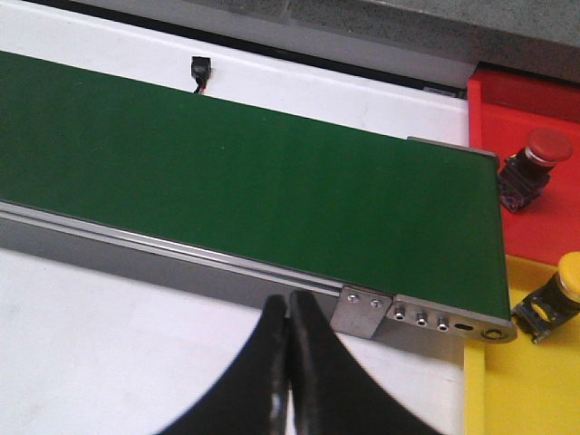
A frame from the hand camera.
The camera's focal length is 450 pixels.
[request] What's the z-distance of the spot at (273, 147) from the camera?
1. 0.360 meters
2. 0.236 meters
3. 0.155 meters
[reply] 1
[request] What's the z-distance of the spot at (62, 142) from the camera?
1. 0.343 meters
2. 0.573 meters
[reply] 1
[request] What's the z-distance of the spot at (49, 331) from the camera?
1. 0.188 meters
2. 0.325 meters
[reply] 2
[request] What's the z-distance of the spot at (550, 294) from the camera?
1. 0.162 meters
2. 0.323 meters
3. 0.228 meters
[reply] 2
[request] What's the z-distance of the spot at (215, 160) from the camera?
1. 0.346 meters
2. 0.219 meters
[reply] 1
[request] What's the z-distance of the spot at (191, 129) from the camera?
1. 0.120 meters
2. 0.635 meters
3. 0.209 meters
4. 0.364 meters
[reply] 4
